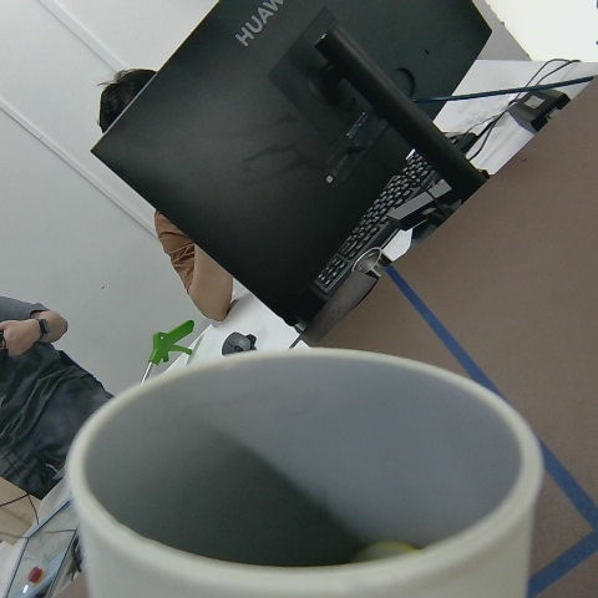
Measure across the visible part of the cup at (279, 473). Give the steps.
Physical size ≈ 9.1 cm
Edge pixels: (67, 473), (541, 473)
Size in the image = 541 - 67 = 474 px
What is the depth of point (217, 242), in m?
0.71
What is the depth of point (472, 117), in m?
1.00
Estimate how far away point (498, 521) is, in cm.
9.3
